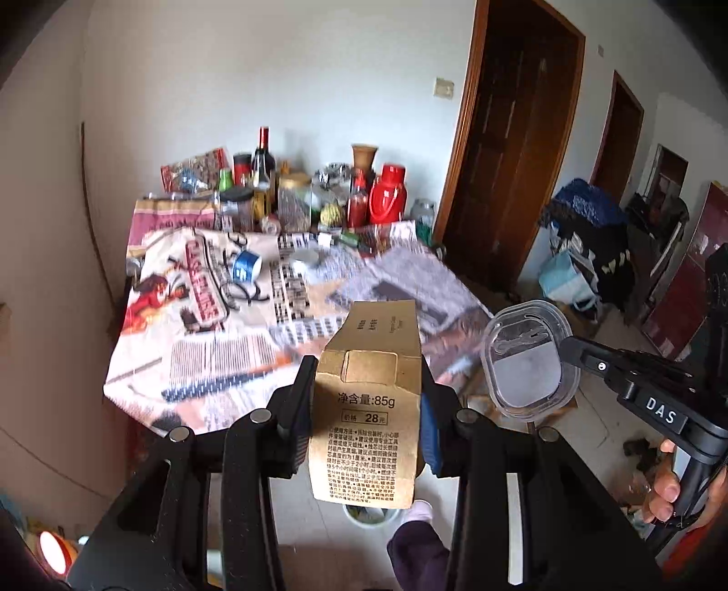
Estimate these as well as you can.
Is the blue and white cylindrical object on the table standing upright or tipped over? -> It is tipped over on its side.
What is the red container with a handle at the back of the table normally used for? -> Keeping drinks hot
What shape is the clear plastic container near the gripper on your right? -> It is roughly rectangular with rounded corners.
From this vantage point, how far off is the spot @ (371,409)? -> 91 millimeters
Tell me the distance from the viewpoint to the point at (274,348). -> 438 millimeters
